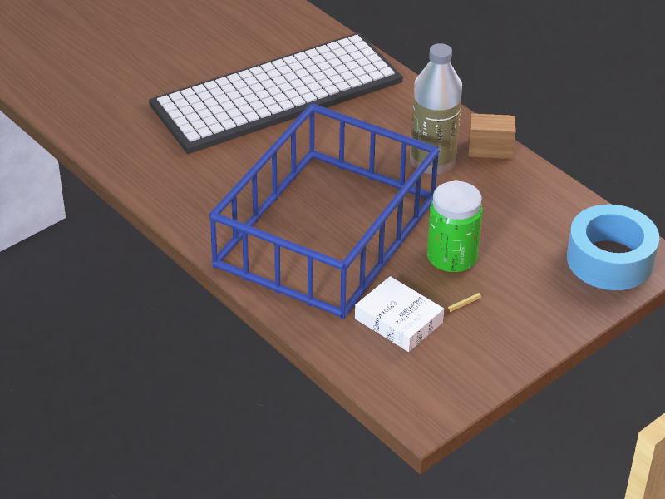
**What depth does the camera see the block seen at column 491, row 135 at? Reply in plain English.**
Around 2.2 m.

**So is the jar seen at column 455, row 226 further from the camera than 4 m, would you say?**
Nope.

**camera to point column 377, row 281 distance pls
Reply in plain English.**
Roughly 2.1 m.

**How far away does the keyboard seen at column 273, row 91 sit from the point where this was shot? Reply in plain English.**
Depth: 2.4 m.

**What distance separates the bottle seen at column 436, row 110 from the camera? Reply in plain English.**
Close to 2.2 m.

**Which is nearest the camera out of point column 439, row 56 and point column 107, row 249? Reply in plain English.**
Going with point column 439, row 56.

